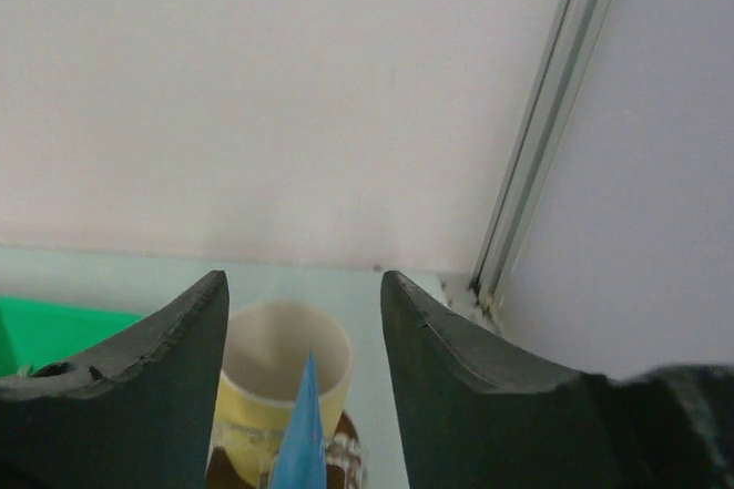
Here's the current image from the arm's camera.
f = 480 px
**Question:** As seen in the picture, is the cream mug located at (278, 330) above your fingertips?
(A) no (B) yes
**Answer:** A

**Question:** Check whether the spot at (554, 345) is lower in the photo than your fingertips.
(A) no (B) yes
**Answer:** B

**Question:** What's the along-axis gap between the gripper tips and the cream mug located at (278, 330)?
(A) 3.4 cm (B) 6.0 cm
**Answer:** B

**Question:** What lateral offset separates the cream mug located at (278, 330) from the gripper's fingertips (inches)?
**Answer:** 0.6 in left

